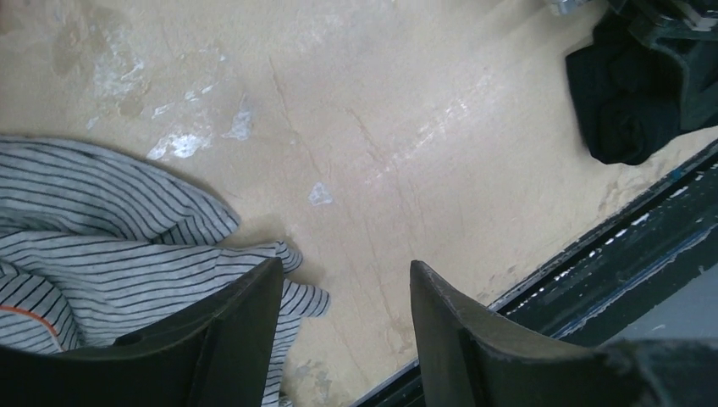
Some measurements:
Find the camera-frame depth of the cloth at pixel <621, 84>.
Roughly 0.262 m
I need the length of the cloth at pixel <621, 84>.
Roughly 0.103 m
